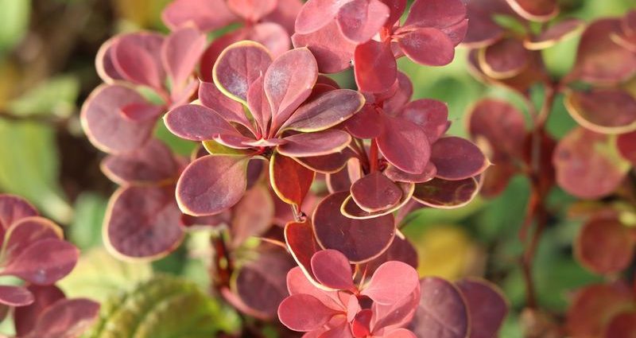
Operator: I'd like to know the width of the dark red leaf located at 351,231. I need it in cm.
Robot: About 1.8 centimetres.
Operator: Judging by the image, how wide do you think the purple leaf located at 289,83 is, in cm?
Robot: About 1.1 centimetres.
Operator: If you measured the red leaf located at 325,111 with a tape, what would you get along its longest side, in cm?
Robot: About 1.9 centimetres.
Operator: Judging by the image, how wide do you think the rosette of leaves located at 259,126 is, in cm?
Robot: About 4.0 centimetres.
